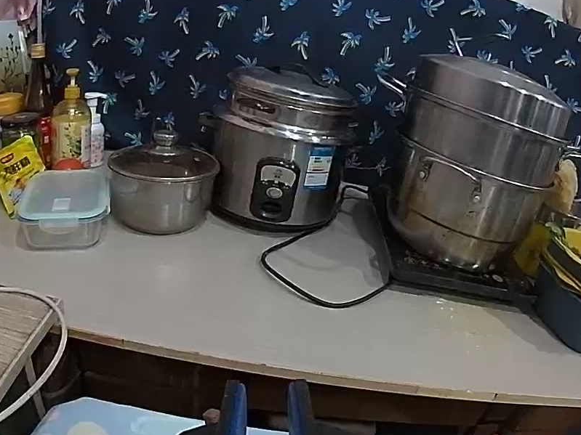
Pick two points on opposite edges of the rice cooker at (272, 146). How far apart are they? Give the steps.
Real size ≈ 22.4 cm
Opposite edges: (214, 140), (346, 154)
Size in the image = √((346 − 214)² + (154 − 140)²) = 133 px
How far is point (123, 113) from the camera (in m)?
1.01
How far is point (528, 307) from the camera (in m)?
0.71
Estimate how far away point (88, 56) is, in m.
0.90
